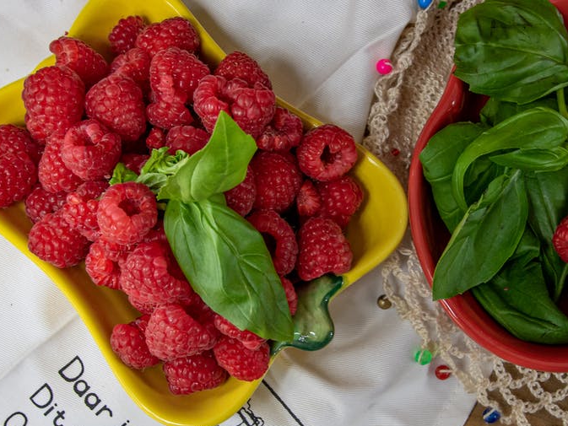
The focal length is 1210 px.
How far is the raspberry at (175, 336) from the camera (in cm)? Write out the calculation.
Edges: (144, 336), (215, 336)
Actual size ≈ 2.4 cm
Size in pixels = 215 - 144 = 71 px
Depth = focal length × actual size / size in pixels = 1210 × 2.4 / 71 = 40.9 cm
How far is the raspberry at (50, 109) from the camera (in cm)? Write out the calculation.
Edges: (43, 67), (43, 144)
Actual size ≈ 2.7 cm
Size in pixels = 144 - 67 = 77 px
Depth = focal length × actual size / size in pixels = 1210 × 2.7 / 77 = 42.4 cm
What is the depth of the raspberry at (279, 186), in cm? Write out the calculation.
Edges: (276, 152), (276, 212)
Actual size ≈ 2.1 cm
Size in pixels = 212 - 152 = 60 px
Depth = focal length × actual size / size in pixels = 1210 × 2.1 / 60 = 42.4 cm
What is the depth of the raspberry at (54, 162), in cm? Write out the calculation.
Edges: (51, 135), (72, 191)
Actual size ≈ 2.1 cm
Size in pixels = √((72 - 51)² + (191 - 135)²) = 60 px
Depth = focal length × actual size / size in pixels = 1210 × 2.1 / 60 = 42.4 cm
